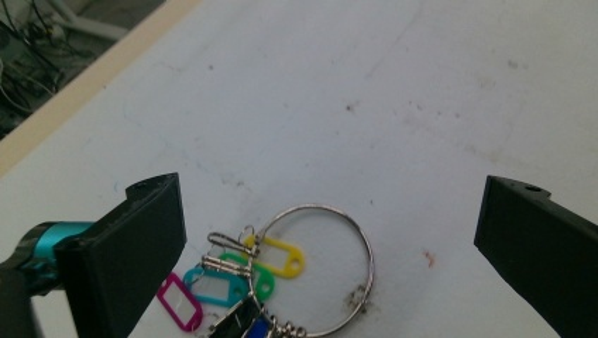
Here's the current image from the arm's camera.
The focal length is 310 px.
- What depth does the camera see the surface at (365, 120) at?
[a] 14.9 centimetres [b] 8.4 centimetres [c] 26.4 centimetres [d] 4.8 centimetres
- c
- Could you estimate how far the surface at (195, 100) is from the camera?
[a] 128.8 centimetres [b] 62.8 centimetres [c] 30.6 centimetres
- c
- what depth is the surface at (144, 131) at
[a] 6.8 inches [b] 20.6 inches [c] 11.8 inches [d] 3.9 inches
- c
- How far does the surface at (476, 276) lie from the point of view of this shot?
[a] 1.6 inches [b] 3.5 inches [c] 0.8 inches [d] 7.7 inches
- d
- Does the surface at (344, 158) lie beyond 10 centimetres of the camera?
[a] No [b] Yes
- b
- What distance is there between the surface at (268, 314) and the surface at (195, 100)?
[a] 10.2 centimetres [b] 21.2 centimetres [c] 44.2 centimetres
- b
